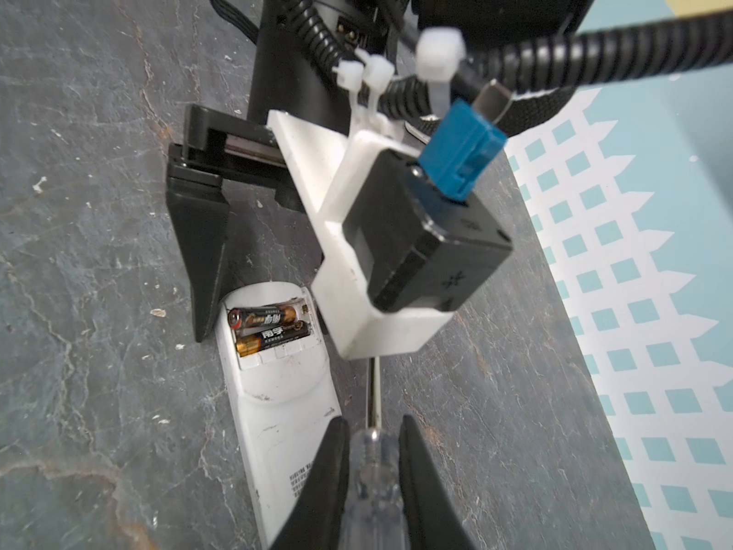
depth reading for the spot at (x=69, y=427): 13.0 cm
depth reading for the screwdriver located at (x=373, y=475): 7.5 cm
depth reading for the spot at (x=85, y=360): 13.8 cm
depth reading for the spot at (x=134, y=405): 14.4 cm
